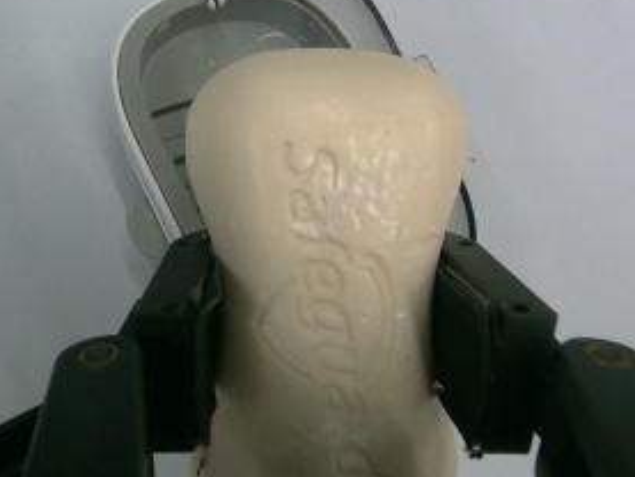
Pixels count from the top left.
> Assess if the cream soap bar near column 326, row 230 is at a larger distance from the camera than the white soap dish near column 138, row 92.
no
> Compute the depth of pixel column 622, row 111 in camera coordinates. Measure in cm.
23.9 centimetres
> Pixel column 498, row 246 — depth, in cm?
21.8 centimetres
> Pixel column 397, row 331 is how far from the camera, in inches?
3.3 inches
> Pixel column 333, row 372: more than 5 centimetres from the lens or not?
yes
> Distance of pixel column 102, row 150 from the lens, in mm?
185 millimetres
